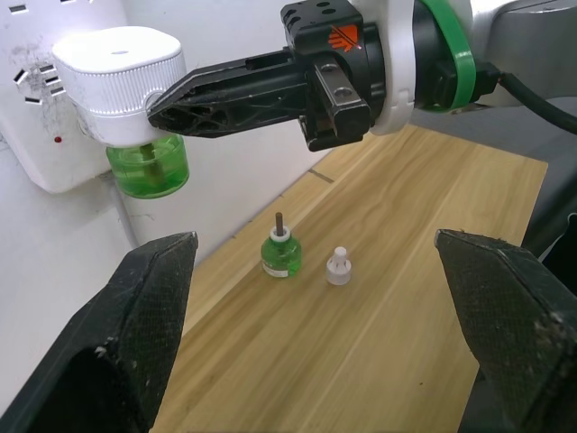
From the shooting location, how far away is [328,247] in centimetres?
42.5

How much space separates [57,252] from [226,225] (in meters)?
0.193

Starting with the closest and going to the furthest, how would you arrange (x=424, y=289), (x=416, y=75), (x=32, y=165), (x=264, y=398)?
(x=416, y=75) → (x=32, y=165) → (x=264, y=398) → (x=424, y=289)

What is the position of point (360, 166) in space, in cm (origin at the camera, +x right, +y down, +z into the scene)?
(10.6, -7.1, 54.9)

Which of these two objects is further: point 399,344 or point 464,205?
point 464,205

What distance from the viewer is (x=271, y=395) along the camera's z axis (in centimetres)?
29.8

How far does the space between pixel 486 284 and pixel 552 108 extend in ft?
0.373

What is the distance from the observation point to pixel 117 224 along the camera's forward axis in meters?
0.287

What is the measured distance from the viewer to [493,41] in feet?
0.525

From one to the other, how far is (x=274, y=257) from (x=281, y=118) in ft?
0.785

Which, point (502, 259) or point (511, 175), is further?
point (511, 175)

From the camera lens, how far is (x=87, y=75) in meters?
0.155

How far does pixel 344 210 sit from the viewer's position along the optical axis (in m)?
0.473

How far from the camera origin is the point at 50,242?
0.818ft

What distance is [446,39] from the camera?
0.147 m

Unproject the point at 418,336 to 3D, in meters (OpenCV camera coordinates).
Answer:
(0.118, 0.114, 0.332)

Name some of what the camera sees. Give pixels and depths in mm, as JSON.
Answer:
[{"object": "green bottle", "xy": [147, 166], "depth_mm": 197}, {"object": "small white cap", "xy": [338, 265], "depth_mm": 376}]

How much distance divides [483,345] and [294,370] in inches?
10.26
